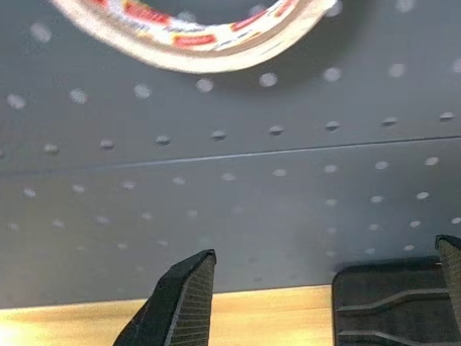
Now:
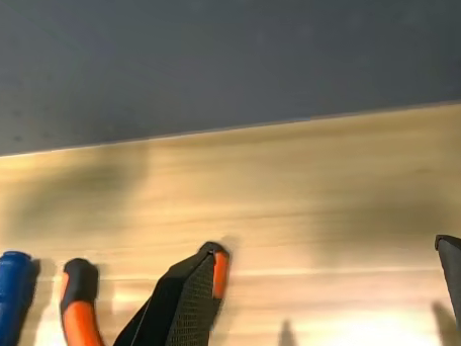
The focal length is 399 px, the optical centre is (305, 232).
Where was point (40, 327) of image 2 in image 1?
out of view
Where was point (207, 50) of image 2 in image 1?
[27, 237]
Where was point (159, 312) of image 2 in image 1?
on the gripper
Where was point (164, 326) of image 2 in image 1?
on the gripper
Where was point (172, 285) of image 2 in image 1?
on the gripper
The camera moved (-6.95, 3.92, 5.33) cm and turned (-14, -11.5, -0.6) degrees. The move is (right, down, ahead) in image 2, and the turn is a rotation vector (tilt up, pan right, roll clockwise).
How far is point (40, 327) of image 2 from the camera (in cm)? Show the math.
Same point in image 1: out of view, so can't triangulate
Estimated depth ≈ 23.8 cm
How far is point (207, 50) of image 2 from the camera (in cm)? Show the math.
Same point in image 1: (27, 237)
Lens distortion: small
With the camera's turn undone = (27, 237) rotated by (14, 11.5, 0.6) degrees = (128, 140)
Disparity in y = 140 − 50 = 90 px
Pixels from centre = 140 − 232 = -92 px
Depth = (focal length × move down − pixels from centre × move ahead) ÷ disparity = (399 × 3.92 − (-92) × 5.33) ÷ 90 = (1564.08 − (-490.36)) ÷ 90 = 2054.44 ÷ 90 = 22.8 cm
